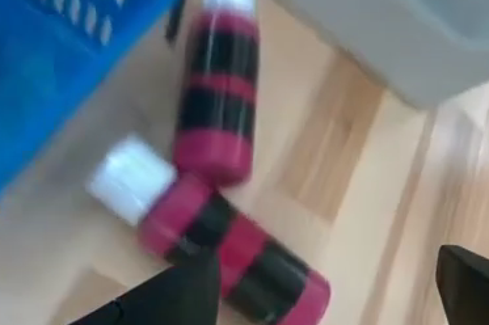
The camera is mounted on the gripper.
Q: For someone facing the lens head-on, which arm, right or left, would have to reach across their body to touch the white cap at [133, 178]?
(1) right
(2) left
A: 2
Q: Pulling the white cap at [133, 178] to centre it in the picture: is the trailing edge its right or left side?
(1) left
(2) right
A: 1
